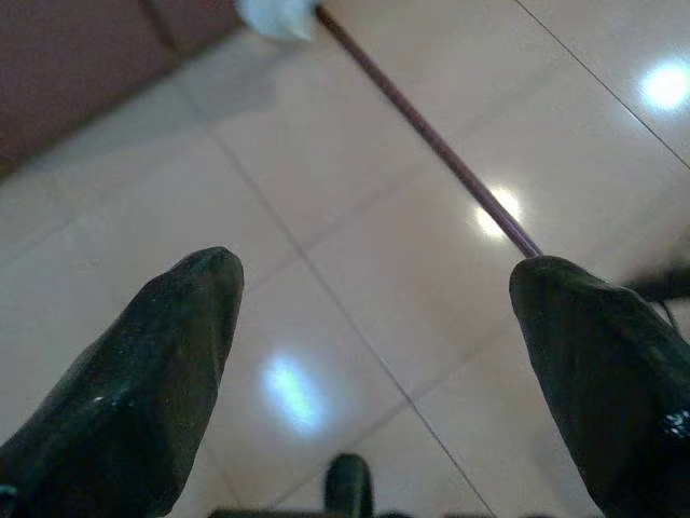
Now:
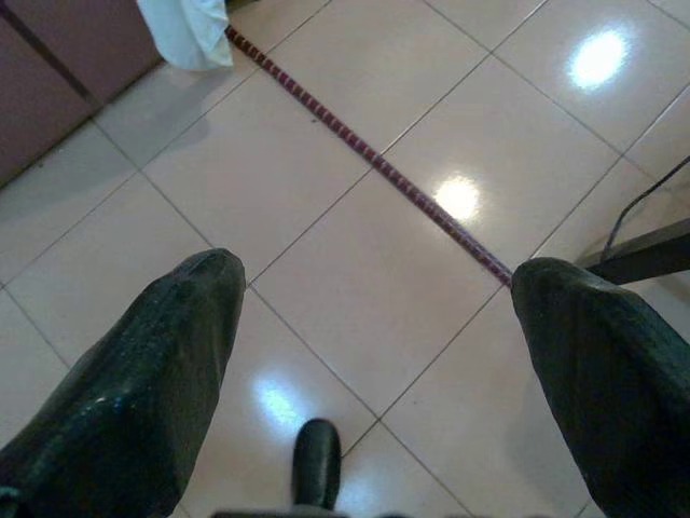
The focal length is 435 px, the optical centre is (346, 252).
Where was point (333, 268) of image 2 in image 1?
[383, 248]
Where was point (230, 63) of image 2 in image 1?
[311, 37]
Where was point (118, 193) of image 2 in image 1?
[185, 147]
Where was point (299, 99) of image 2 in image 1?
[375, 81]
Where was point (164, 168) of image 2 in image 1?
[232, 129]
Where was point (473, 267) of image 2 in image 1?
hidden
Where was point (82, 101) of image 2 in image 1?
[164, 54]
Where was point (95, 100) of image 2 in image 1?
[176, 55]
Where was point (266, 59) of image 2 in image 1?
[349, 39]
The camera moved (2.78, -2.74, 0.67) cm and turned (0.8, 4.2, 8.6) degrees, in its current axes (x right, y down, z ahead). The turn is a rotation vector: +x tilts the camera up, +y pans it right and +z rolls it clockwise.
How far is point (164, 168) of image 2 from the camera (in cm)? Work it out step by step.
In image 1: (232, 129)
Lens distortion: small
Corrected for the turn = (232, 129) rotated by (-0.8, -4.2, -8.6) degrees = (181, 154)
Disparity in x = 181 − 164 = 17 px
Pixels from centre = 181 − 346 = -165 px
Depth = (focal length × move right − pixels from centre × move ahead) / disparity = (435 × 2.78 − (-165) × 0.67) / 17 = (1209.3 − (-110.55)) / 17 = 1319.85 / 17 = 77.6 cm
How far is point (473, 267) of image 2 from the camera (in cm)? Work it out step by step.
In image 1: hidden, so can't triangulate
Depth by eye ≈ 71.3 cm
